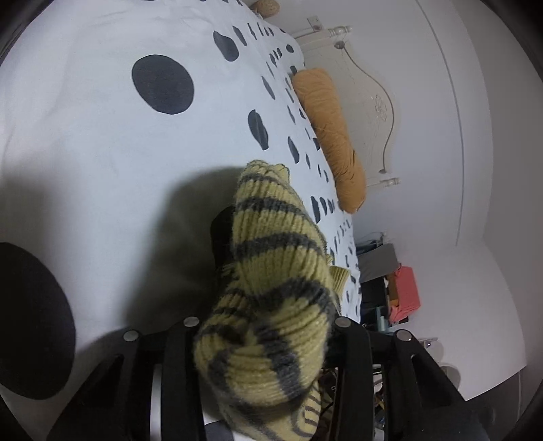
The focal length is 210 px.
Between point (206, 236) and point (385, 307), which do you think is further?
point (385, 307)

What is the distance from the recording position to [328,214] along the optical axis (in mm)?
634

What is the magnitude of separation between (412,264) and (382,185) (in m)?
1.141

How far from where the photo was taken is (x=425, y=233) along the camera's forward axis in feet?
6.293

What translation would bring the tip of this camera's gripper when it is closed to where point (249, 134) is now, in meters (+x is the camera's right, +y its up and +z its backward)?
(-0.020, 0.139, -0.086)

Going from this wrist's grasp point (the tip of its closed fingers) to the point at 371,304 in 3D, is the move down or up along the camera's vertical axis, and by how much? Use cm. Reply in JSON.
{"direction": "down", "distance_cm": 67.5}

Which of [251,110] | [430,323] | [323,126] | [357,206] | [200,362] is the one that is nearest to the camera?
[200,362]

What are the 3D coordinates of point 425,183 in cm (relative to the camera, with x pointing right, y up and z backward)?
(155.1, 43.3, -159.1)

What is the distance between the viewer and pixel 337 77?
1207mm

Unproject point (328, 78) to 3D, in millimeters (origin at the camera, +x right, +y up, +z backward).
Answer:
(314, 775, -846)

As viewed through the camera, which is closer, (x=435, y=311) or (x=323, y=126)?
(x=323, y=126)

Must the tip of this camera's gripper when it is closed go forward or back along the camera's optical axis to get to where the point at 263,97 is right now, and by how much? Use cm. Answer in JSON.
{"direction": "forward", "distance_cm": 16.6}

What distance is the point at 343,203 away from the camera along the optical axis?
1.078 meters

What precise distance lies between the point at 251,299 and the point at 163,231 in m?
0.059

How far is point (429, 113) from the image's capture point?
117.5 centimetres

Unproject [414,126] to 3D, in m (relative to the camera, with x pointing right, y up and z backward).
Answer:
(1.256, 0.863, -1.298)

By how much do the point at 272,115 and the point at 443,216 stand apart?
2421mm

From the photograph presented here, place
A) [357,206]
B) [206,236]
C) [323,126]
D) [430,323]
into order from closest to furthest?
[206,236] → [323,126] → [357,206] → [430,323]

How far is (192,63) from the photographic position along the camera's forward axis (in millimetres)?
133

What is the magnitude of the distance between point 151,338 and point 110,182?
0.229 feet

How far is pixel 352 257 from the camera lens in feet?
3.499

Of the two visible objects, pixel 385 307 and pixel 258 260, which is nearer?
pixel 258 260

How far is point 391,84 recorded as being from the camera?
3.725 feet

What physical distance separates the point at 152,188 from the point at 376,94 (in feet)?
5.817

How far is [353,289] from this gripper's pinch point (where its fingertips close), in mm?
885

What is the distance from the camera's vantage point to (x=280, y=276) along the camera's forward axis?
0.073 metres

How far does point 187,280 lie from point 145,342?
4.7 cm
